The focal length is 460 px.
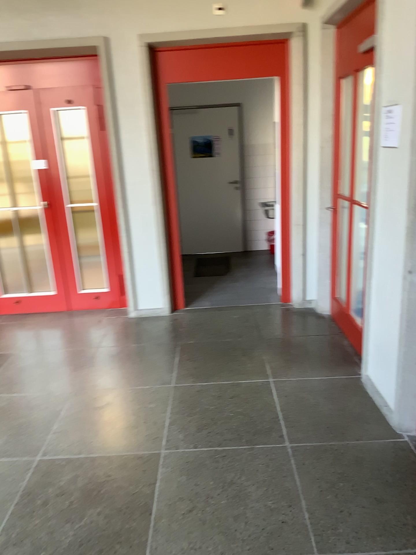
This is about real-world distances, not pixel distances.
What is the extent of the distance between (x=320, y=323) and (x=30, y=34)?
3.43 m

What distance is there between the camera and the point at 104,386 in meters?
3.19

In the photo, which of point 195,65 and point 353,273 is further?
point 195,65

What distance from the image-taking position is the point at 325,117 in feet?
11.7

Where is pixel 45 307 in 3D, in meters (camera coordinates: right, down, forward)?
(-1.64, 0.37, 4.68)

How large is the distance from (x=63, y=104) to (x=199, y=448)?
10.6ft

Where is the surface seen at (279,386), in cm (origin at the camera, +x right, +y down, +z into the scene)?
(48, 76, 306)

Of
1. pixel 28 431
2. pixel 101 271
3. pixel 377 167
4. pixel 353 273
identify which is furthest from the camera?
pixel 101 271

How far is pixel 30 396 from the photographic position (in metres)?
3.11

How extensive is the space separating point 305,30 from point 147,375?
301 centimetres

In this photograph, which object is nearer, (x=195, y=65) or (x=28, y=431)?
(x=28, y=431)

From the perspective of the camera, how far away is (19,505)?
2164mm

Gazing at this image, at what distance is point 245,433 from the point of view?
2.58 meters

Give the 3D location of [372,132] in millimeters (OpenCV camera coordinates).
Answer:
(913, -767, 2543)

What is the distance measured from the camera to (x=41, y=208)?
4.40 meters

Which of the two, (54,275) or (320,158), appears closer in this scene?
(320,158)

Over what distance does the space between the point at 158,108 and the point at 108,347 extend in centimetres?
213

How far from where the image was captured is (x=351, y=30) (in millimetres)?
3000

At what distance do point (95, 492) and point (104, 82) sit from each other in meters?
3.15

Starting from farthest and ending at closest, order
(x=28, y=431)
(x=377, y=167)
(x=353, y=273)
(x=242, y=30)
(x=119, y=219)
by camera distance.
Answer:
(x=119, y=219), (x=242, y=30), (x=353, y=273), (x=28, y=431), (x=377, y=167)

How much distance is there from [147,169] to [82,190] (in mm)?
749

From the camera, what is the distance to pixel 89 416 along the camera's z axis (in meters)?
2.84

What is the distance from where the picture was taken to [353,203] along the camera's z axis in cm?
319
